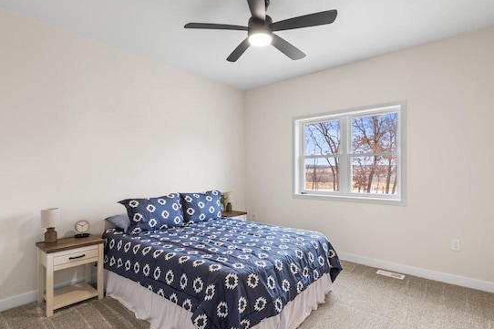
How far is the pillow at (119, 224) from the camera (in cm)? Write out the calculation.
Edges: (105, 220), (129, 220)
True size ≈ 26.9 cm
Apparent size = 129 - 105 = 24 px
Focal length ≈ 270 px
Depth = focal length · true size / apparent size = 270 · 26.9 / 24 = 302.6 cm
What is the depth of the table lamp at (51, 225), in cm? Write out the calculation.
Edges: (49, 208), (49, 243)
True size ≈ 32.9 cm
Apparent size = 243 - 208 = 35 px
Depth = focal length · true size / apparent size = 270 · 32.9 / 35 = 253.8 cm
